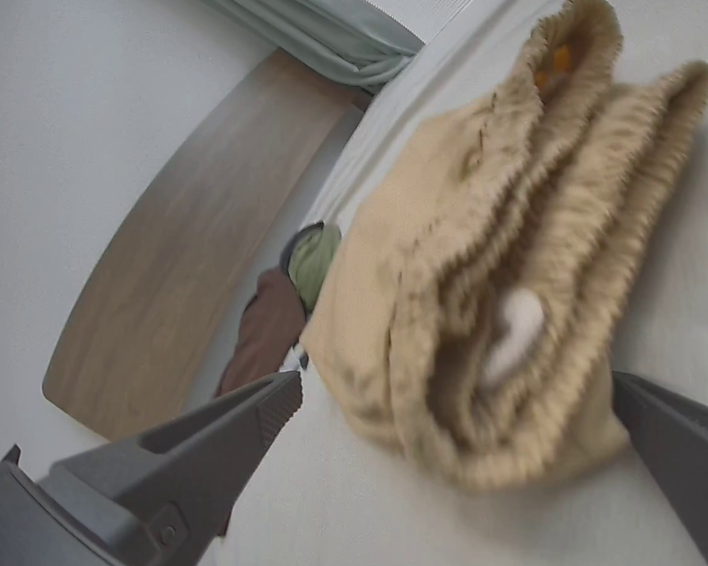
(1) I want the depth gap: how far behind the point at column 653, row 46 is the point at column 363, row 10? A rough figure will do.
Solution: About 83 cm
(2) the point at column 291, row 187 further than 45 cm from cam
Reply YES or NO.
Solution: YES
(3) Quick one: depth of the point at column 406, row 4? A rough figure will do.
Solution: About 89 cm
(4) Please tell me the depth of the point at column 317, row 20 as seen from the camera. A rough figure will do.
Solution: About 96 cm
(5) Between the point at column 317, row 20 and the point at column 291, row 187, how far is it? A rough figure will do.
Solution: About 63 cm
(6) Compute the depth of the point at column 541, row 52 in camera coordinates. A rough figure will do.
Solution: About 7 cm
